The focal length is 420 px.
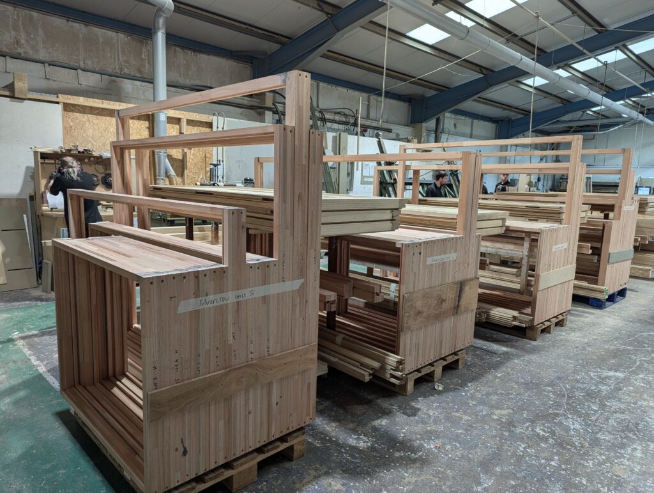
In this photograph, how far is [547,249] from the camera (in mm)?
4992

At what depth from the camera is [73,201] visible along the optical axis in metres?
3.40

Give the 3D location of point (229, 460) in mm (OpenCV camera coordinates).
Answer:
(-559, 1225, 2408)

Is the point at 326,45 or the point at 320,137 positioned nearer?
the point at 320,137

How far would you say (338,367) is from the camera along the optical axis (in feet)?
11.6

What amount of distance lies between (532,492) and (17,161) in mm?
8395

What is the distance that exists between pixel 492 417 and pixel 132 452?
8.68 feet

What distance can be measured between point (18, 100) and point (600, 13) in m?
12.3

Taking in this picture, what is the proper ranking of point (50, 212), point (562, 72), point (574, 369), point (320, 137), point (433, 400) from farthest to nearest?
point (562, 72) > point (50, 212) > point (574, 369) > point (433, 400) > point (320, 137)

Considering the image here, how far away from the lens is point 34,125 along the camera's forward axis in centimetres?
706

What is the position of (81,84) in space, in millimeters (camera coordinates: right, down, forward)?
(-4623, -3054, 7895)

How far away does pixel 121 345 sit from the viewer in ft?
11.1

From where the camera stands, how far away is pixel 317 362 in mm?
3273

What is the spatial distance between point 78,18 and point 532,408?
9389 mm

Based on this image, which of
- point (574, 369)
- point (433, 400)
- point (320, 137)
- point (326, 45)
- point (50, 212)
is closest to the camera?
point (320, 137)

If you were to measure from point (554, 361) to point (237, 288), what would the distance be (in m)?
3.89

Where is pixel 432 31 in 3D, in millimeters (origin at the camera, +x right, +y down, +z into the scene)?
(2560, -5229, 10219)

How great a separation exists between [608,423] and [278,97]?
32.7 feet

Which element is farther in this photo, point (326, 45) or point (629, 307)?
point (326, 45)

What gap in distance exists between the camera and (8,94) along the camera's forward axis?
6.79 metres

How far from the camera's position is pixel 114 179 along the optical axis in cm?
367

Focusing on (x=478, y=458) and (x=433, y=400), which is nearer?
(x=478, y=458)

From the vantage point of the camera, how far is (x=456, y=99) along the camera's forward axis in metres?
14.0
